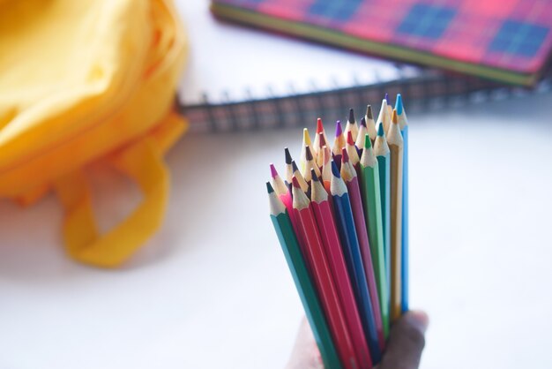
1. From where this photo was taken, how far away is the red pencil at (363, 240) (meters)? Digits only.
0.50
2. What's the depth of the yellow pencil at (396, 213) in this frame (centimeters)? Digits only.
52
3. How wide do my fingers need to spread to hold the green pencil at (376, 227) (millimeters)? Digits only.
6
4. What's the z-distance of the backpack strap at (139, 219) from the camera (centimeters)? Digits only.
68
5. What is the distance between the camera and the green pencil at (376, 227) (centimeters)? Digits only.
50
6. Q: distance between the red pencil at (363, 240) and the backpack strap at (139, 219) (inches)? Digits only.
9
